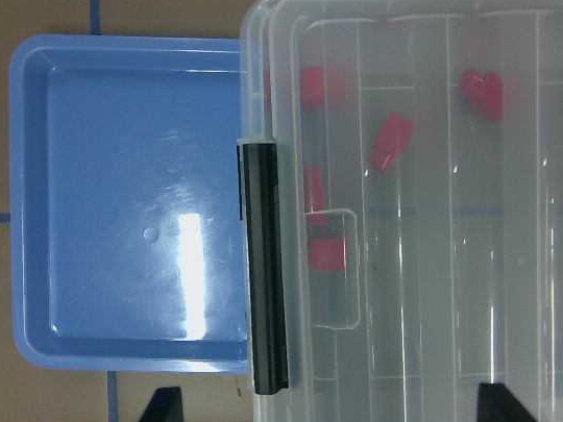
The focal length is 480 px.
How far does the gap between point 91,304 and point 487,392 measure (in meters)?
0.464

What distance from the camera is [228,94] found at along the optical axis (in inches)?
19.75

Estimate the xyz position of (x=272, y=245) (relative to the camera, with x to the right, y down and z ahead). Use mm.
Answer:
(-6, 23, 324)

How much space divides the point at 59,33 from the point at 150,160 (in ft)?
0.521

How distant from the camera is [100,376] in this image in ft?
1.710

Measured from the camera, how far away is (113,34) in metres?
0.502

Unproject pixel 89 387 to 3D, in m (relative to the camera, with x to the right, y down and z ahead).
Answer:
(-0.208, 0.191, 0.523)

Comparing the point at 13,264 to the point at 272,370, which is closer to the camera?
the point at 272,370

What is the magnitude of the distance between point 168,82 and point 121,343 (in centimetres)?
27.8

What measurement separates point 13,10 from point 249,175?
36.1 centimetres

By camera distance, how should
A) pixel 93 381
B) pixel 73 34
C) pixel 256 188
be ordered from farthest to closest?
pixel 93 381, pixel 73 34, pixel 256 188

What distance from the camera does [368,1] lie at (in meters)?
0.324

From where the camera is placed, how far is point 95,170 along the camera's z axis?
50.9 centimetres

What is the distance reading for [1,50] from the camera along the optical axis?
1.660ft

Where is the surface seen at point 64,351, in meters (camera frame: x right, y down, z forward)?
(-0.224, 0.145, 0.499)

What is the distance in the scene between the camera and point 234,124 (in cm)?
50.3

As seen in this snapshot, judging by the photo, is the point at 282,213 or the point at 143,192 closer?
the point at 282,213

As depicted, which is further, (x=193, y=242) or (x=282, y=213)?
(x=193, y=242)

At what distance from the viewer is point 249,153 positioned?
323 millimetres

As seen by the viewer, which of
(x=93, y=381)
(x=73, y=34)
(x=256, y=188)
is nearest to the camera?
(x=256, y=188)

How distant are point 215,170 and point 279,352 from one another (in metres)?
0.235

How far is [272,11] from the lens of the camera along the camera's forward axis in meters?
0.332

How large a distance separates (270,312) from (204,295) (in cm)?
20.2
